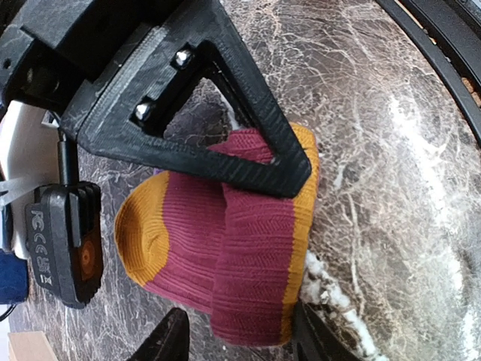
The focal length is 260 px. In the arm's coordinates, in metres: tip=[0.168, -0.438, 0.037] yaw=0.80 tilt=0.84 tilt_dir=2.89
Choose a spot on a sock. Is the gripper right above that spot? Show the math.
Sock: pixel (259, 270)
Going straight down, the gripper lands at: (239, 315)
Gap right in the picture ≈ 0.009 m
Gap up in the picture ≈ 0.018 m
Picture right, in the arm's axes = (cos(yaw), sin(yaw)) = (cos(0.80), sin(0.80)) = (0.697, 0.717)
Picture up, in the arm's axes = (-sin(yaw), cos(yaw)) = (-0.717, 0.697)
Move = gap right · picture right + gap up · picture up = 0.009 · (0.697, 0.717) + 0.018 · (-0.717, 0.697) = (-0.007, 0.019) m
Target = tip + move = (0.168, -0.438) + (-0.007, 0.019) = (0.161, -0.419) m
Length of the move = √((-0.007)² + 0.019²) = 0.02025 m
Lined up (within 0.02 m)? 0.02025 ≥ 0.02, so no
